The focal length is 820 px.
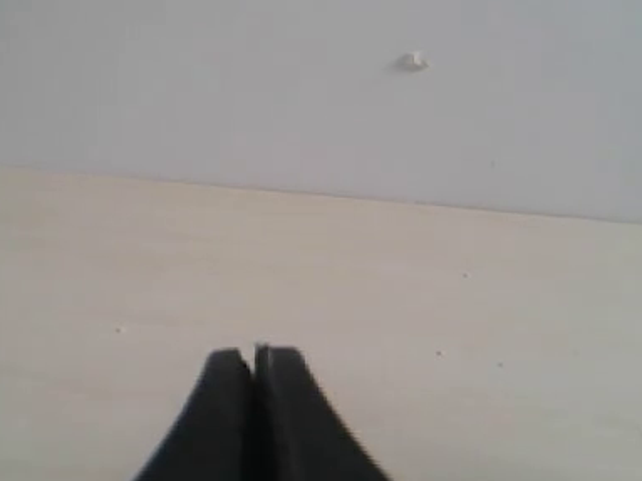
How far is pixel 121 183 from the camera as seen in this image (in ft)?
2.33

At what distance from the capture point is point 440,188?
0.75 metres

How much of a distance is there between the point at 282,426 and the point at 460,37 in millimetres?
620

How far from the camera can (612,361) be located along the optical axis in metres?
0.57

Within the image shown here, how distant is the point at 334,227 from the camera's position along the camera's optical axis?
2.267ft

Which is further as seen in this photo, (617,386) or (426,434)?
(617,386)

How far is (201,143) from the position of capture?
27.90 inches

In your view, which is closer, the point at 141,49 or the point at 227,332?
the point at 227,332

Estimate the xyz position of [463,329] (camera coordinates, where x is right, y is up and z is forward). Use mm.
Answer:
(95, -59, 576)

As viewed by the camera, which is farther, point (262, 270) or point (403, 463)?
point (262, 270)

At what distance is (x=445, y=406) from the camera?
19.61 inches

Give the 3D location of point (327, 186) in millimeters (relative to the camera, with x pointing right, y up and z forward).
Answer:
(6, 48, 739)

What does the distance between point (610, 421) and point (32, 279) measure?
14.77 inches

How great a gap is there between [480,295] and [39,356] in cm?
31.5

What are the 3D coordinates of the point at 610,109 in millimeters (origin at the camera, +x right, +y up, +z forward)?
(241, 110, 716)

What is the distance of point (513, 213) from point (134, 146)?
344 millimetres

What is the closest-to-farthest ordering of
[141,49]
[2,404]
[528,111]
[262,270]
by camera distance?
[2,404], [262,270], [141,49], [528,111]

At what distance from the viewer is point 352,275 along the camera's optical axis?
2.036 feet

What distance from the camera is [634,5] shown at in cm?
66.9

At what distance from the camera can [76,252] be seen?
0.59 m

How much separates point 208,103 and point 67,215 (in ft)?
0.50

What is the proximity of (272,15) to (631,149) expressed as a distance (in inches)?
12.99

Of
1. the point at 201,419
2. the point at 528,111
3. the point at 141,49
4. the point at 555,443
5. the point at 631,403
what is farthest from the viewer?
the point at 528,111
